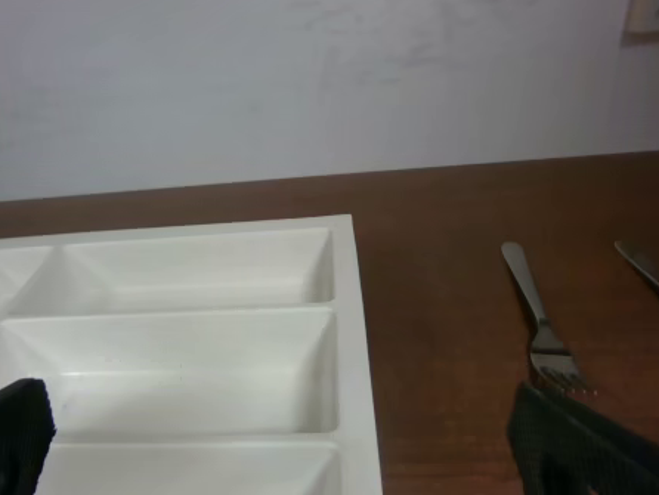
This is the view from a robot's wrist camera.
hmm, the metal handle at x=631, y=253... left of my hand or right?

right

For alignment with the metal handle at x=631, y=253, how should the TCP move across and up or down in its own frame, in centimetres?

right: 30 centimetres / down: 11 centimetres

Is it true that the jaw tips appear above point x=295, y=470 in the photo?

yes

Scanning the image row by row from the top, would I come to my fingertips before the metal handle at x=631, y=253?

no

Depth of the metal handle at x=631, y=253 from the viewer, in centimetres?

40 centimetres

